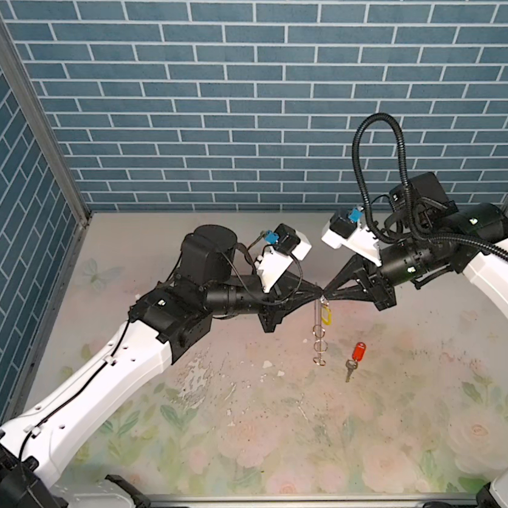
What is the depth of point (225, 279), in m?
0.592
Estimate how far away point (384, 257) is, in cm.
63.4
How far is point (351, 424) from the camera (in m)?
0.871
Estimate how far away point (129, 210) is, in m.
1.266
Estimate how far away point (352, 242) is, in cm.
62.2
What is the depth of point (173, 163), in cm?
114.1
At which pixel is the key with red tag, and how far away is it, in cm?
(358, 353), 96.5 cm
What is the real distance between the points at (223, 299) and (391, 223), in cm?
25.3
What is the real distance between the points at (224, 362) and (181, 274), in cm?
43.2
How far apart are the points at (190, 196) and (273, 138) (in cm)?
29.7
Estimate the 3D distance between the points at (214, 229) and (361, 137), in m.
0.237
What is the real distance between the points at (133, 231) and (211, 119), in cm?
38.5
